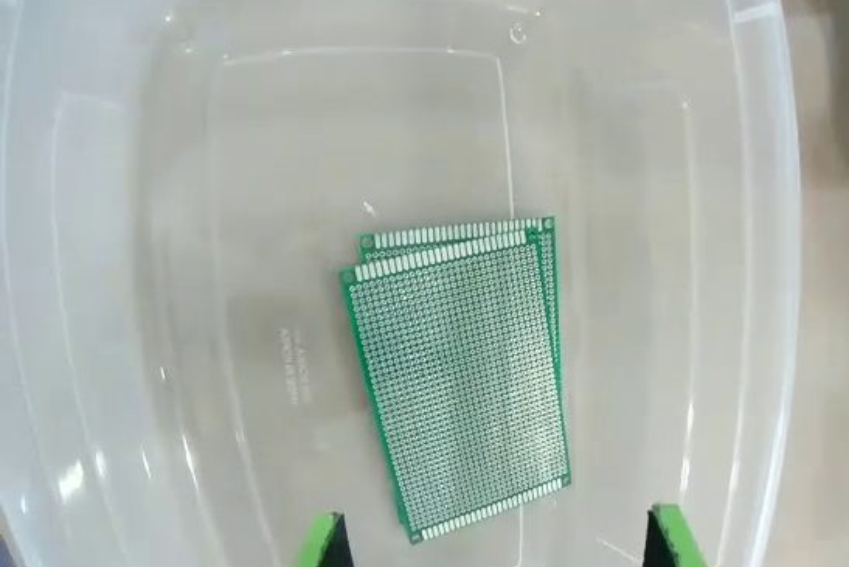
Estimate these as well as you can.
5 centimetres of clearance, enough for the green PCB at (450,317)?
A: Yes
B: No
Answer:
B
